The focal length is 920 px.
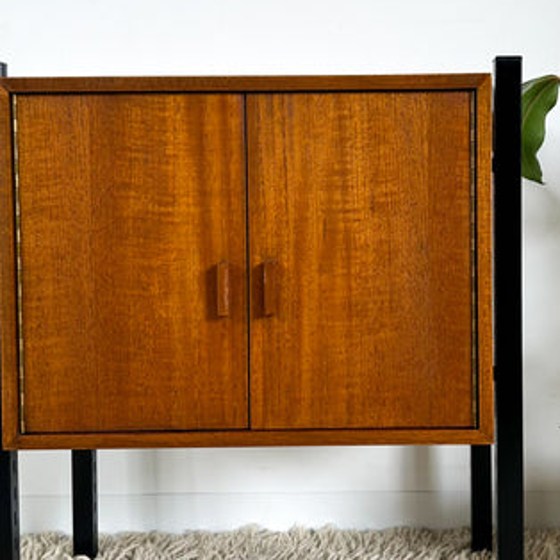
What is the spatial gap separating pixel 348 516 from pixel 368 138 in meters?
0.80

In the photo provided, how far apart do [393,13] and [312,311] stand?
668 mm

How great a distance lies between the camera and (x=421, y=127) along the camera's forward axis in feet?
3.51

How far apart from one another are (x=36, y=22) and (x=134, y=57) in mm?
175

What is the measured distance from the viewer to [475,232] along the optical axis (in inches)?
42.3

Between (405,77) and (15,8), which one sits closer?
(405,77)

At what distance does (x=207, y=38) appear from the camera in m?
1.56

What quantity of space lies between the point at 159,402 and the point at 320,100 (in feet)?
1.34

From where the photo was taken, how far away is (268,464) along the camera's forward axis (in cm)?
164

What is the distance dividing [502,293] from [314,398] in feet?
0.84

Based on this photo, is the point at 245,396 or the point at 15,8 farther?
the point at 15,8

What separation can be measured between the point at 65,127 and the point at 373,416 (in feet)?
1.64

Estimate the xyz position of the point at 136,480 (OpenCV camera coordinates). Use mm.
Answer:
(-248, 350, 1655)

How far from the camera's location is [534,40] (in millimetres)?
1527

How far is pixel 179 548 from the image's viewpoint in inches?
59.9

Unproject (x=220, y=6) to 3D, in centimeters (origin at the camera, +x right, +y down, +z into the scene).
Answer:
(-10, -46, 156)

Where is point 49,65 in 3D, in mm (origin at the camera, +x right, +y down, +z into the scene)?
(-387, -363, 1592)

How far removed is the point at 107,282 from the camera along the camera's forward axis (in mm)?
1124

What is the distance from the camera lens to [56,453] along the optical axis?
1.67 metres

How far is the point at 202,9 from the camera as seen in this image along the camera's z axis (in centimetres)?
156

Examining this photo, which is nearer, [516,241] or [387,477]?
[516,241]
